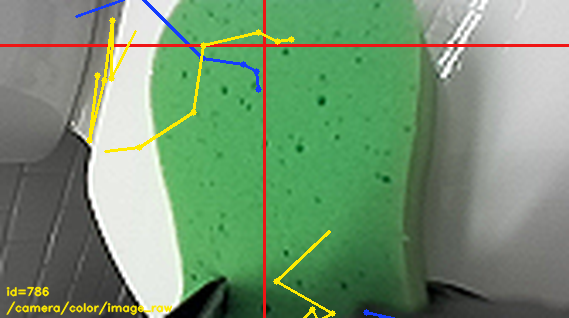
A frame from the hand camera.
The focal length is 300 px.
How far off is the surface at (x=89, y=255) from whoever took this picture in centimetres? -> 77.3 cm
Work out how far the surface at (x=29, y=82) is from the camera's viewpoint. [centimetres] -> 26.8 cm
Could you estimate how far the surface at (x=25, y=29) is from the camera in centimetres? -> 25.4 cm
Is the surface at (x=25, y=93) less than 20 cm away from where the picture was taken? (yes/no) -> No
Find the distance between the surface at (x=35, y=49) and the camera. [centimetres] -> 26.2 cm
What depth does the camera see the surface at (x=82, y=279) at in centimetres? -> 78.6 cm
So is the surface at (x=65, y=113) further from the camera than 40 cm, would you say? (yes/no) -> No
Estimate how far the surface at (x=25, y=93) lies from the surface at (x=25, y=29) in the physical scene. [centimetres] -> 5.6 cm
